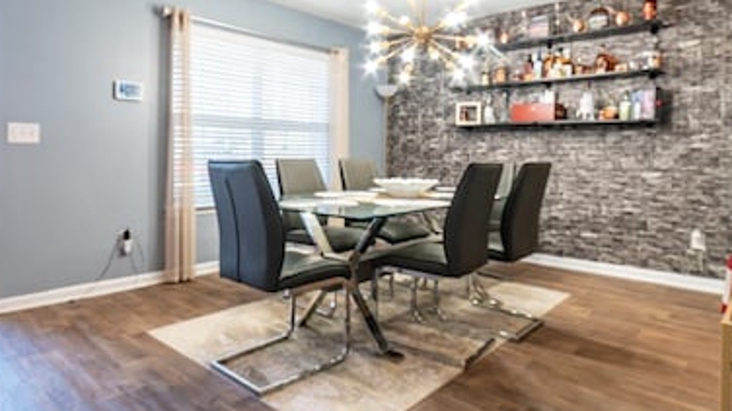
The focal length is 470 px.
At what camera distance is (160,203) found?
3.85 metres

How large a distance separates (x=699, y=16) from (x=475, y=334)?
321cm

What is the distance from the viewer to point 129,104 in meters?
3.58

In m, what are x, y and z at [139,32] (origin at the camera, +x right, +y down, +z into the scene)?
(-1.82, -1.39, 3.56)

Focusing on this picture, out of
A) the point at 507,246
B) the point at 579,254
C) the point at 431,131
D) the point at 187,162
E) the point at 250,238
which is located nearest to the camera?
the point at 250,238

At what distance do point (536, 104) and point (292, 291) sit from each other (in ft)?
10.8

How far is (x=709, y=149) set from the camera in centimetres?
389

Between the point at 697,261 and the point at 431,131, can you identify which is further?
the point at 431,131

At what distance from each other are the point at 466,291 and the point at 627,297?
1.21m

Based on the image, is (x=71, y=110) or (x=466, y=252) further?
(x=71, y=110)

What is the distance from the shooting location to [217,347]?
260 centimetres

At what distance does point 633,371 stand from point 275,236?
6.13 feet

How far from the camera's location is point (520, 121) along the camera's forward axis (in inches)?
183

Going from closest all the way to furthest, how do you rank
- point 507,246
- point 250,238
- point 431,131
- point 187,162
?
point 250,238 → point 507,246 → point 187,162 → point 431,131

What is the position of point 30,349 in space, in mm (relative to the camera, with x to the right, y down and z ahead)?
(-1798, 756, 2516)

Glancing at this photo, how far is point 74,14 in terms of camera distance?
3196mm

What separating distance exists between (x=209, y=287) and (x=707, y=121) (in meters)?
4.20

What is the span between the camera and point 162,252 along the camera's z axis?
387cm

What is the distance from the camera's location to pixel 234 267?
93.0 inches

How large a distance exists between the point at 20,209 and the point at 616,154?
4763 millimetres

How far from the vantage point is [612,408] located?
2114 mm

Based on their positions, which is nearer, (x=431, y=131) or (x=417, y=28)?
(x=417, y=28)

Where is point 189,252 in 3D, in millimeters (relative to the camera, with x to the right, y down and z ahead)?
(-1473, 369, 3895)
